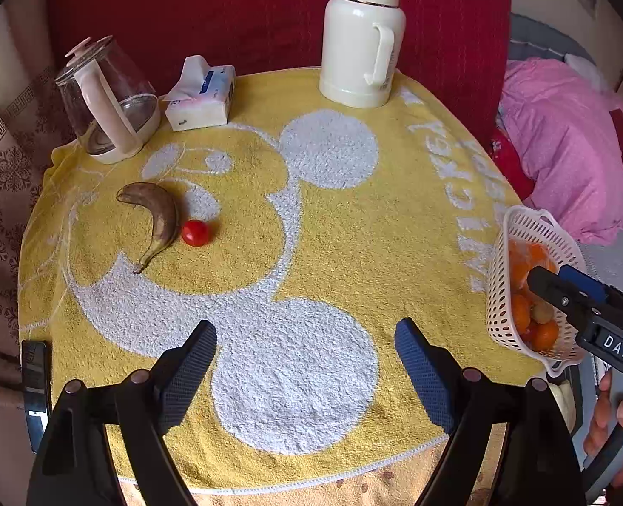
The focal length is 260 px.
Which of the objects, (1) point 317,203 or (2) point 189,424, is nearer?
(2) point 189,424

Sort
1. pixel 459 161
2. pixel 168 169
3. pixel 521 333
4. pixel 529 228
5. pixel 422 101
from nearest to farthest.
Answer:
pixel 521 333
pixel 529 228
pixel 168 169
pixel 459 161
pixel 422 101

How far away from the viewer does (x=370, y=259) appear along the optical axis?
26.2 centimetres

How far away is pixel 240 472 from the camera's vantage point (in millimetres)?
164

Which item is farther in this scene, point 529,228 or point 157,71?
point 157,71

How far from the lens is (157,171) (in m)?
0.30

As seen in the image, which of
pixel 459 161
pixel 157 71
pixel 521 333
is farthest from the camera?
pixel 157 71

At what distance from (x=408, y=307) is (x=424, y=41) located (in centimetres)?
93.7

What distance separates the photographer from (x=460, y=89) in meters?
0.78

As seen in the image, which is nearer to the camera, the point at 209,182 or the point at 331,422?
the point at 331,422

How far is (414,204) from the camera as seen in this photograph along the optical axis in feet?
0.97

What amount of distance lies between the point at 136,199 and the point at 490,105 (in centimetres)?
132.0

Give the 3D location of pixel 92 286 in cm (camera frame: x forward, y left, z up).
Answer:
(23.0, 26.0, -4.0)

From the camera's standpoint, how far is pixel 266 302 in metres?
0.24

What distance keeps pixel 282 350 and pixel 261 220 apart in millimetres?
137

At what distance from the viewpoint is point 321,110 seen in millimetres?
364

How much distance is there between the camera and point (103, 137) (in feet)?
0.99

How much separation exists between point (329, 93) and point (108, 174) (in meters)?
0.38

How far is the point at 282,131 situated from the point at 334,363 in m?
0.30

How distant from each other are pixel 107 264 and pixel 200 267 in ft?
0.43

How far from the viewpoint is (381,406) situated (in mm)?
200

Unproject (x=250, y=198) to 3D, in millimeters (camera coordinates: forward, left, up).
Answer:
(289, 69, 62)

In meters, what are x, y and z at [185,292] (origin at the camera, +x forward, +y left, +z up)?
(0.239, 0.126, -0.040)
